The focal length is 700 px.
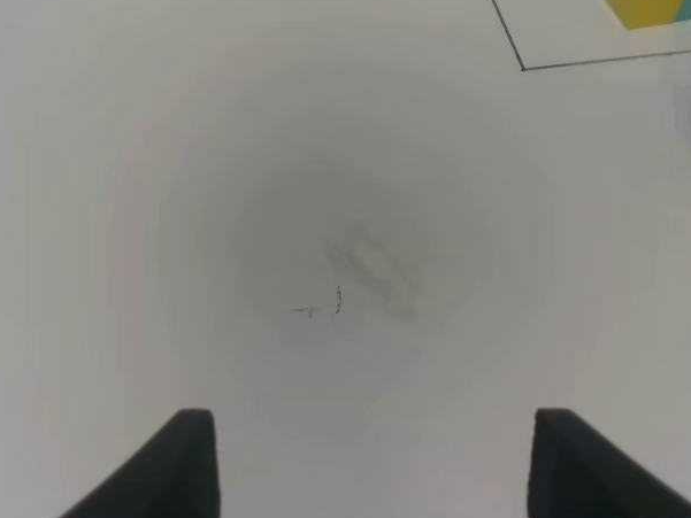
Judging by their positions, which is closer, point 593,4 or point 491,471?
point 491,471

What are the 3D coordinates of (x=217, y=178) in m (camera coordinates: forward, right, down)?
(0.412, -0.075, -0.047)

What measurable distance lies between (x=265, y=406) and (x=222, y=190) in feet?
0.450

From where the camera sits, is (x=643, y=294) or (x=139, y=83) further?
(x=139, y=83)

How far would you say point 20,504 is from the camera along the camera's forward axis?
31.0 cm

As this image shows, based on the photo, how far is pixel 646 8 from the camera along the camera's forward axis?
1.525ft

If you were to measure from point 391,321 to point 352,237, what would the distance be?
5.6cm

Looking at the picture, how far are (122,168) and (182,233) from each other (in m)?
0.065

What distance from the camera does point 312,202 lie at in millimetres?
400

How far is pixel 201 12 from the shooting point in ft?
1.640

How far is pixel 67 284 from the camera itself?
374mm

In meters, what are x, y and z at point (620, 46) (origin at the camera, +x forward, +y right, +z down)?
(0.464, 0.182, -0.141)

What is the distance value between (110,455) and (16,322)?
3.67 inches

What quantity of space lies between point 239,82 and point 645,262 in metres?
0.270

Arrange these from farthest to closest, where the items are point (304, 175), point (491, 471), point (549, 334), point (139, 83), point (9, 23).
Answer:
point (9, 23), point (139, 83), point (304, 175), point (549, 334), point (491, 471)

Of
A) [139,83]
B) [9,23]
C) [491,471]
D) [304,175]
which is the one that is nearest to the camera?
[491,471]

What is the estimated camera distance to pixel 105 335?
0.356 meters

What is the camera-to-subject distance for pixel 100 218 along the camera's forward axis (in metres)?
0.398

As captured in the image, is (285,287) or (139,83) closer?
(285,287)

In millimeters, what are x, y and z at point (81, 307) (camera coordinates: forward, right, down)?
(366, -137, 25)

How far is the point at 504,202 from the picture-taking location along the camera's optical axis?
39.5 centimetres

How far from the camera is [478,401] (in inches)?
12.95

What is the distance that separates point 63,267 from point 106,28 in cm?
20.1
